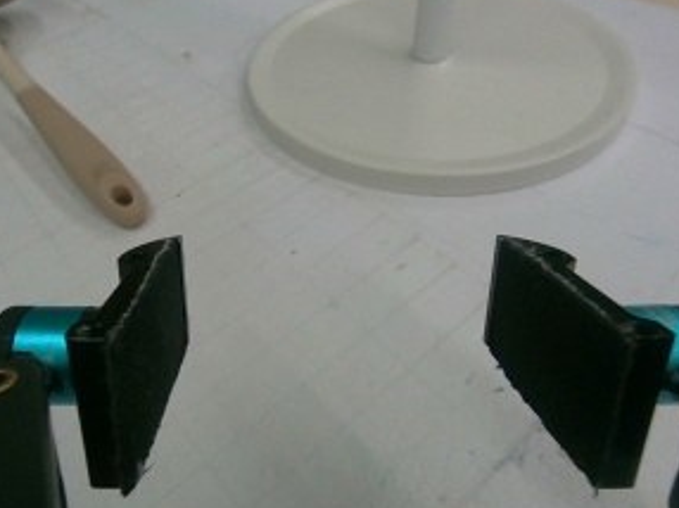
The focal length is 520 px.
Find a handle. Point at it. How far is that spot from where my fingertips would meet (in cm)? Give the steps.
Where the fingertips would meet: at (325, 283), depth ≈ 11.2 cm
Handle: at (100, 176), depth ≈ 23.8 cm
Forward = object depth − fingertip depth = 23.8 − 11.2 = 12.6 cm
Right of the fingertips ≈ -9.4 cm
Down from the fingertips ≈ -4.2 cm
Straight-line distance = √(forward² + right² + down²) = √(12.6² + (-9.4)² + (-4.2)²) = 16.3 cm
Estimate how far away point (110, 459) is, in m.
0.070
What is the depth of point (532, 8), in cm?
31.5
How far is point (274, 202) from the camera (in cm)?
23.9
